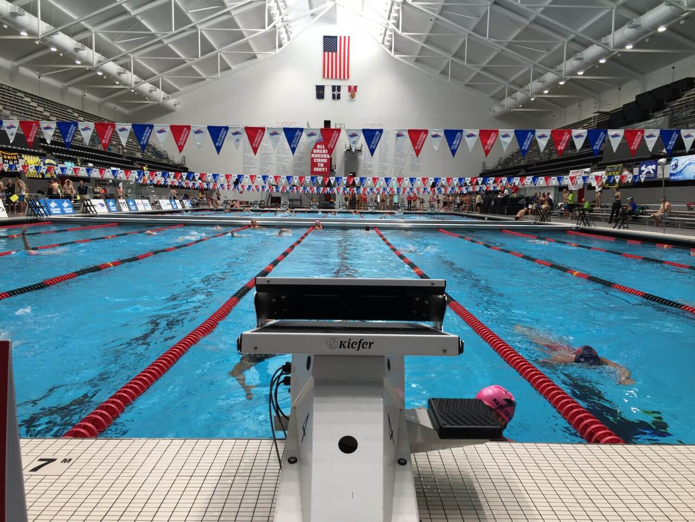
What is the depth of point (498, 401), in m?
2.041
